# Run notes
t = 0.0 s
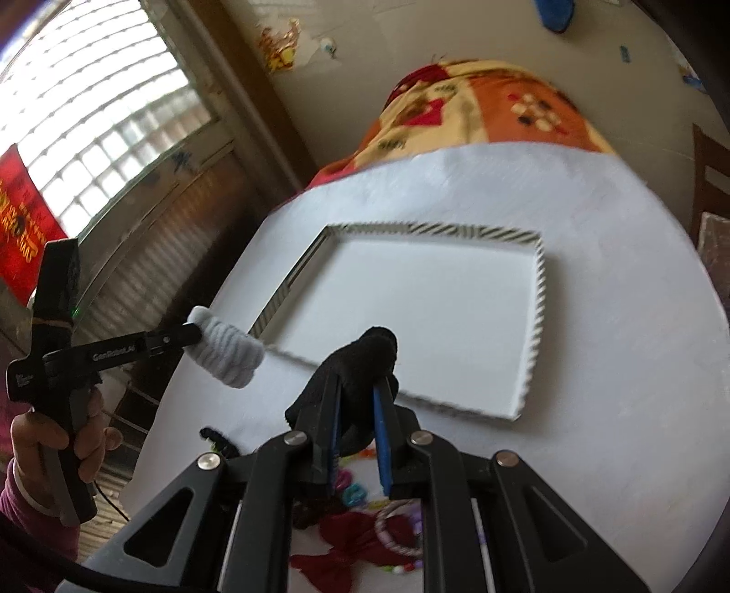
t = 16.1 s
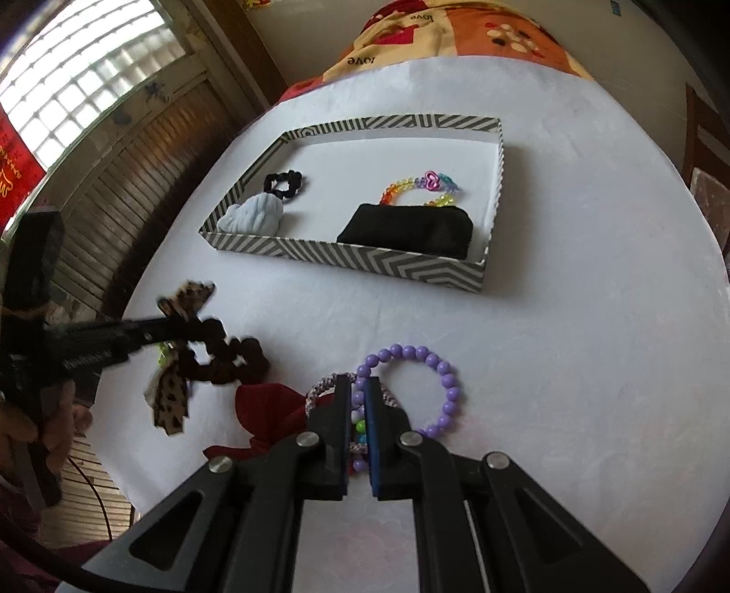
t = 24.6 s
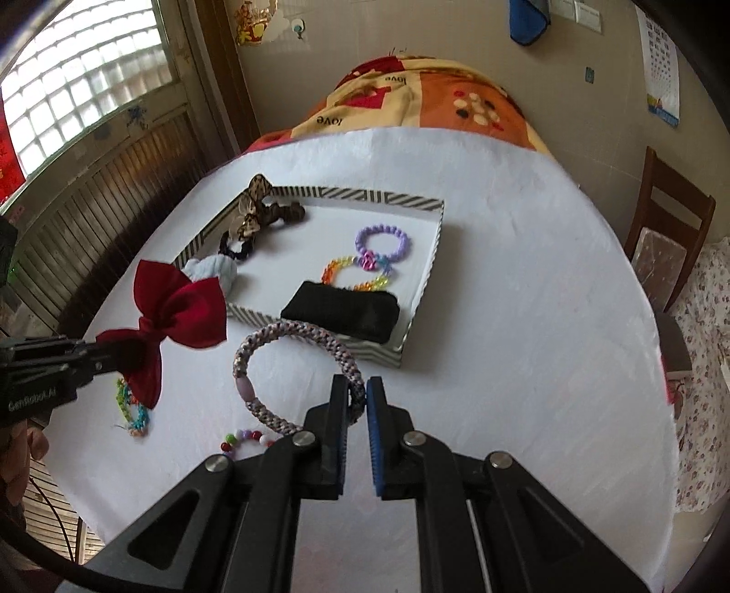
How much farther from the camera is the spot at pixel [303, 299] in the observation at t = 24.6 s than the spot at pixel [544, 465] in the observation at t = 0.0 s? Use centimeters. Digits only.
10.2
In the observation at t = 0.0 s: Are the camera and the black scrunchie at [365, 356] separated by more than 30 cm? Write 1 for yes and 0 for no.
0
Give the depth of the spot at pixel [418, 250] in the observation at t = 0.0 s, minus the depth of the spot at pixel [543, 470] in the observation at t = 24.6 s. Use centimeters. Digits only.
21.2
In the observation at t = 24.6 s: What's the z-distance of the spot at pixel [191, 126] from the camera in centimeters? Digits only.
56.2
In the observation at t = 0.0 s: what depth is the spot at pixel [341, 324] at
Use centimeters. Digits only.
35.0
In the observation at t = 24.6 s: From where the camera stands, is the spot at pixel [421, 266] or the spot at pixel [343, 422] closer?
spot at pixel [343, 422]
